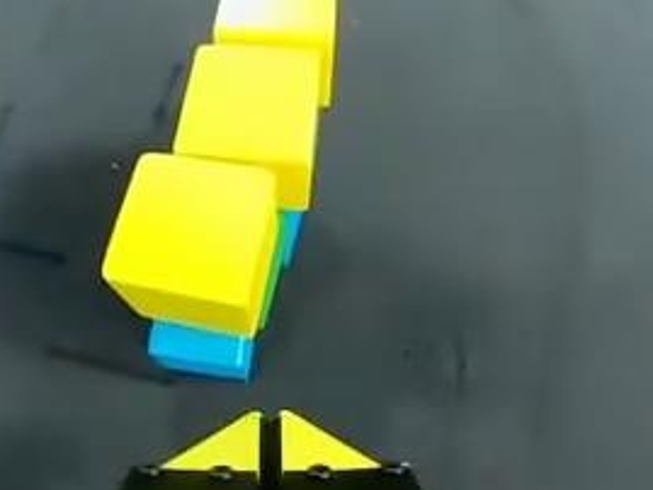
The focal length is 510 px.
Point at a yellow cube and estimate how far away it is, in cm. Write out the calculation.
Position in the image: (275, 6)
Opposite edges: (214, 30), (333, 36)
Apparent span = √((333 − 214)² + (36 − 30)²) = 119 px
Actual span ≈ 3.0 cm
Depth = focal length × actual span ÷ apparent span = 510 × 3.0 ÷ 119 = 12.9 cm
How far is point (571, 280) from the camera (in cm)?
17.9
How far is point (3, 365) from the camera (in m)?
0.181
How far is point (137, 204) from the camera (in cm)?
10.4
